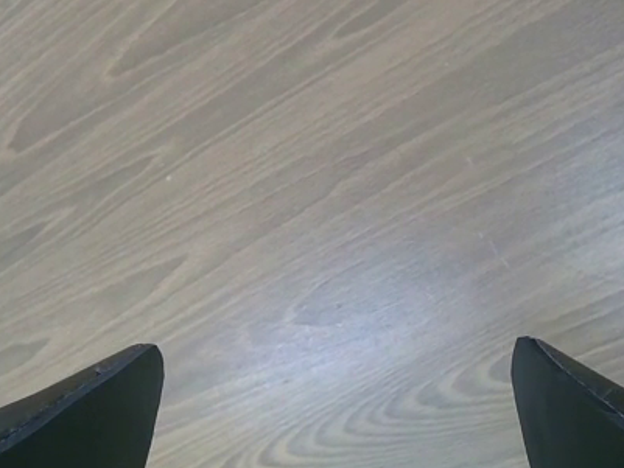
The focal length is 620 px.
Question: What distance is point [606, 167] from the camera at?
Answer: ~28.8 cm

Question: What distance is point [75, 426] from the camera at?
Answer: ~10.4 cm

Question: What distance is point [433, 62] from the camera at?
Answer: ~33.3 cm

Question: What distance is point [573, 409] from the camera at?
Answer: ~10.3 cm

